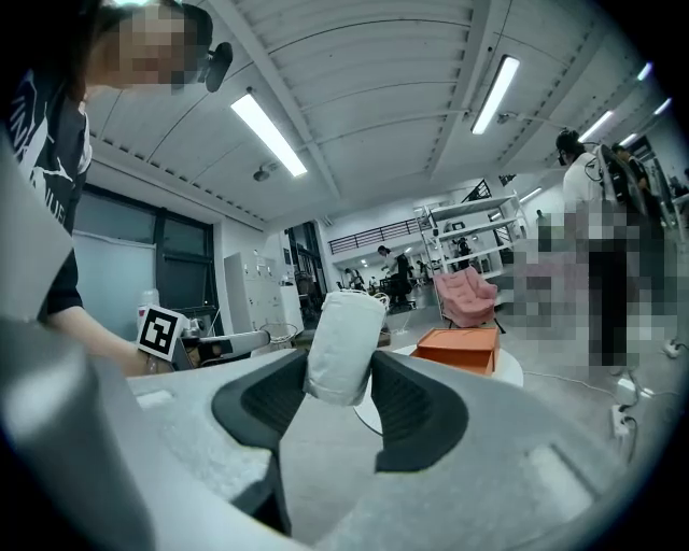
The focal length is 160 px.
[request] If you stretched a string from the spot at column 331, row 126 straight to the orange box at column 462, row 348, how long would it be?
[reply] That's roughly 2.39 meters.
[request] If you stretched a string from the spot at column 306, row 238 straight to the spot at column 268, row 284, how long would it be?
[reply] That's roughly 2.94 meters.
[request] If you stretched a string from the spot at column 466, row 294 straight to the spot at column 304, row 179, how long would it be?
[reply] That's roughly 3.05 meters.
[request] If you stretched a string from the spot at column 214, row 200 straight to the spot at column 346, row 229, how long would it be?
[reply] That's roughly 4.06 meters.
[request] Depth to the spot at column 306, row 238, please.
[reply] Depth: 5.37 meters.
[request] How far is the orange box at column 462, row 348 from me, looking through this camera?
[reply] Roughly 0.37 meters from the viewpoint.
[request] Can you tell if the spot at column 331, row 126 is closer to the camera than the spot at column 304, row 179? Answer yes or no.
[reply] yes
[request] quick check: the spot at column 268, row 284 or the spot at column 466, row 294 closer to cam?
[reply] Pretty sure it's the spot at column 466, row 294.
